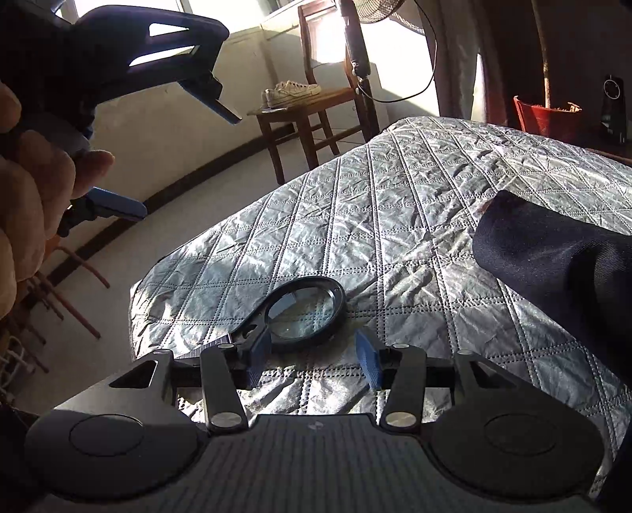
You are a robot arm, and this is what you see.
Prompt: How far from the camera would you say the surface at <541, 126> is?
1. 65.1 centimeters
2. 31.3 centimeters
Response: 1

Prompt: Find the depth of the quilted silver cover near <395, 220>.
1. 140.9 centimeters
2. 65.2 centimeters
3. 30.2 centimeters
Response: 3

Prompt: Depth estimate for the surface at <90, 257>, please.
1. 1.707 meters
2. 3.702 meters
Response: 1

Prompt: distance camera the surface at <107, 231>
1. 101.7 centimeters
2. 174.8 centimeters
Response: 2

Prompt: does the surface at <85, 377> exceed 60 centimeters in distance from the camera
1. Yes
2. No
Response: 1

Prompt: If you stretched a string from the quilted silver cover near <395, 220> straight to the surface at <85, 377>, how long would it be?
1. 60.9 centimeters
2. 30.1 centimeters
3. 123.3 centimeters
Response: 3

